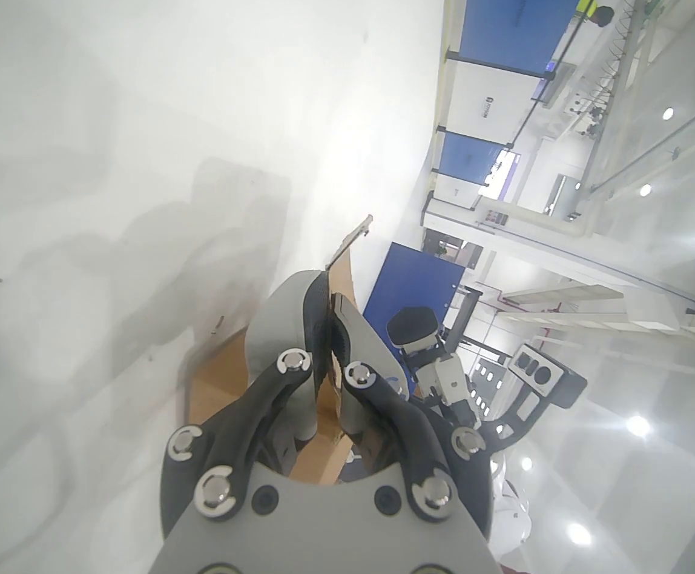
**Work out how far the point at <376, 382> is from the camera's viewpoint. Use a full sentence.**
The point at <376, 382> lies at roughly 8.7 cm from the camera.

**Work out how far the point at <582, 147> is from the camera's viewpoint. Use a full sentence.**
The point at <582, 147> lies at roughly 522.3 cm from the camera.

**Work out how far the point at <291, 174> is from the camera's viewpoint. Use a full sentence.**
The point at <291, 174> lies at roughly 17.1 cm from the camera.

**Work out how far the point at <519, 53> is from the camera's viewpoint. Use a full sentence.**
The point at <519, 53> lies at roughly 274.8 cm from the camera.

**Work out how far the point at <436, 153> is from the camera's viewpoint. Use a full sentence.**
The point at <436, 153> lies at roughly 475.8 cm from the camera.

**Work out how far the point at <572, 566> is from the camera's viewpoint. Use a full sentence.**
The point at <572, 566> lies at roughly 373.9 cm from the camera.

